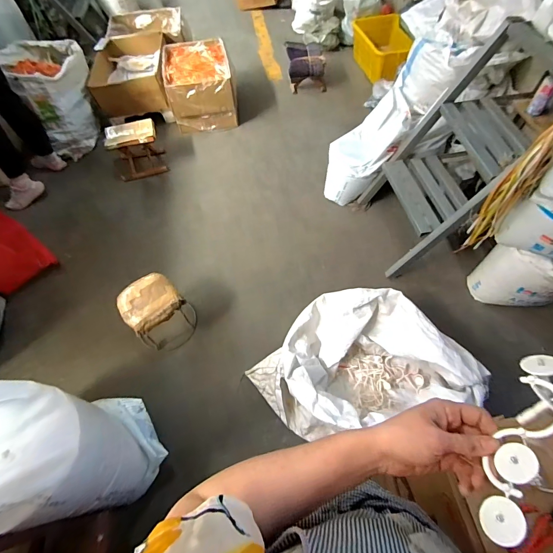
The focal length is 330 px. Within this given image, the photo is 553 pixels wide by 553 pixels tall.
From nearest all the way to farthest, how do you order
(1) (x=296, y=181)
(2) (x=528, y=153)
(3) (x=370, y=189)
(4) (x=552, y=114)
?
(2) (x=528, y=153) → (4) (x=552, y=114) → (3) (x=370, y=189) → (1) (x=296, y=181)

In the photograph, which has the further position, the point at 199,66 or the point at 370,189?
the point at 199,66

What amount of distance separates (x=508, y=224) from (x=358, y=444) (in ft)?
4.249

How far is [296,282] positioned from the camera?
164.9cm

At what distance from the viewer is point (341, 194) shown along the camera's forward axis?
177.7cm

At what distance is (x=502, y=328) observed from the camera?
1454 mm

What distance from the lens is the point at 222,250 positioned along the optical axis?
5.380 feet

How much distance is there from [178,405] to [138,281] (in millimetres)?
532

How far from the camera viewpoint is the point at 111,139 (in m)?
1.788

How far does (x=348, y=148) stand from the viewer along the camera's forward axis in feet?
5.818

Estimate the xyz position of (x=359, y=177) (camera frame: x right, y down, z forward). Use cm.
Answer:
(43.1, -51.1, 170.5)

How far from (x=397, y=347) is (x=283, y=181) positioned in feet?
3.795

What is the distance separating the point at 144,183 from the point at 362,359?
1539mm

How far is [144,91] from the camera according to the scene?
202.4 centimetres

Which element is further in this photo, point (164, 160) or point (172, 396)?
point (164, 160)

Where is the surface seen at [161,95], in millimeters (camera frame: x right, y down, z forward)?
(-709, -1117, 2068)

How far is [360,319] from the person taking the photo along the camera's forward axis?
1.353 metres

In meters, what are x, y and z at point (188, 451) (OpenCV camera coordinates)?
(-0.334, 0.669, 1.287)

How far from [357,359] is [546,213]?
2.831ft

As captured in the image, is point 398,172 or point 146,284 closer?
point 146,284

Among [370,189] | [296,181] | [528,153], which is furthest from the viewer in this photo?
[296,181]

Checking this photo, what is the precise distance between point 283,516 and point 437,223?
1327 mm

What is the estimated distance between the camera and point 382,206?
174.3cm
